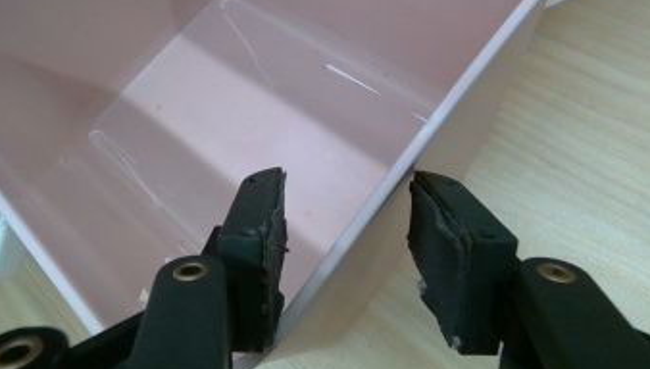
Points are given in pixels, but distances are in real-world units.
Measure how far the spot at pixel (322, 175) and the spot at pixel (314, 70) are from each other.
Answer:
Just about 0.068m.
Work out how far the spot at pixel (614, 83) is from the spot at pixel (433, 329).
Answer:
0.157m
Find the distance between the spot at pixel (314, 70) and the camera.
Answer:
Close to 0.250m.
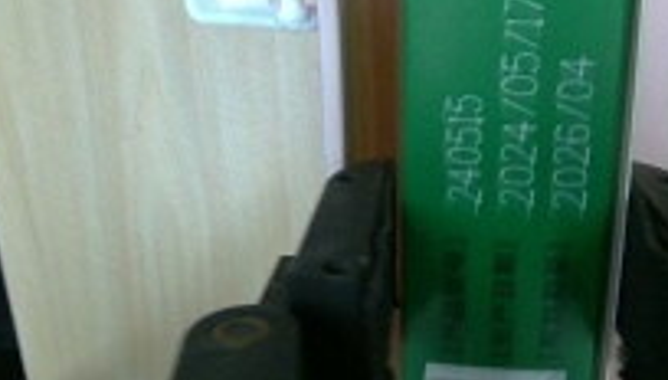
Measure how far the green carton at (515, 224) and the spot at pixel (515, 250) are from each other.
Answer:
Just about 0.003m.
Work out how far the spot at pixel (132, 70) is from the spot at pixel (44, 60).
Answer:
0.030m
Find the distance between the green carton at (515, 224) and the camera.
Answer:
Close to 0.085m.
